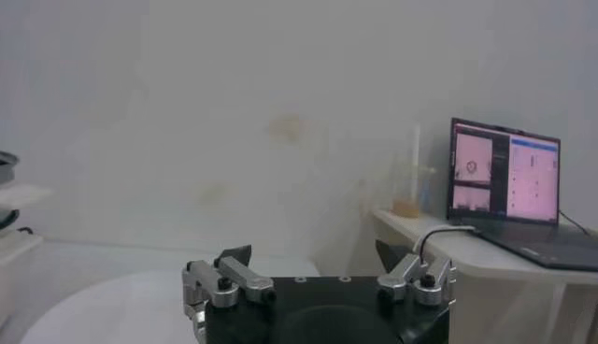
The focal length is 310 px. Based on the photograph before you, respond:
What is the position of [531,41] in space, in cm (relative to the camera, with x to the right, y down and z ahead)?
(64.0, -37.8, 84.7)

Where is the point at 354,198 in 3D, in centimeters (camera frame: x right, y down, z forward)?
(13.9, 5.5, 80.6)

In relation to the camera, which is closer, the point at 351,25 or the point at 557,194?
the point at 351,25

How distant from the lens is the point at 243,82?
70.4 centimetres

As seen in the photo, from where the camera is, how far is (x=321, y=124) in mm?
756

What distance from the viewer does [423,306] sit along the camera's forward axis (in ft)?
0.491

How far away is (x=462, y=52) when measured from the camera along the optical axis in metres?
0.806

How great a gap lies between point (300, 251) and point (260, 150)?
283mm

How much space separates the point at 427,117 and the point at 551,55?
427mm

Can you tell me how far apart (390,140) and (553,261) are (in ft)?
1.383

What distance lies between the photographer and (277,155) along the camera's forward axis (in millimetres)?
746

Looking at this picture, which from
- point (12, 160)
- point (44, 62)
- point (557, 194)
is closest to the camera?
point (12, 160)

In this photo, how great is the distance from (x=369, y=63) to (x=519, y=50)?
1.478 feet

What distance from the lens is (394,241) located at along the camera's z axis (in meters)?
0.845

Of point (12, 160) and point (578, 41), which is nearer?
point (12, 160)

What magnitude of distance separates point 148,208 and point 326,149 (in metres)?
0.444

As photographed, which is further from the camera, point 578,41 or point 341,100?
point 578,41

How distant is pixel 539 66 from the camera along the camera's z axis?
34.05 inches

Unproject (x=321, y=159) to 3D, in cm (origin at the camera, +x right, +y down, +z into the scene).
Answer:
(5.1, -4.6, 77.0)

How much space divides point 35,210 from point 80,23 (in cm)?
40.9

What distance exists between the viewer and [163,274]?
0.558 meters

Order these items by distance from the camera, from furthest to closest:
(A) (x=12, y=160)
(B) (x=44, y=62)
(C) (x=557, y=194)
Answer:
(C) (x=557, y=194) → (B) (x=44, y=62) → (A) (x=12, y=160)

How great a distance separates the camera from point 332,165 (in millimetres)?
779
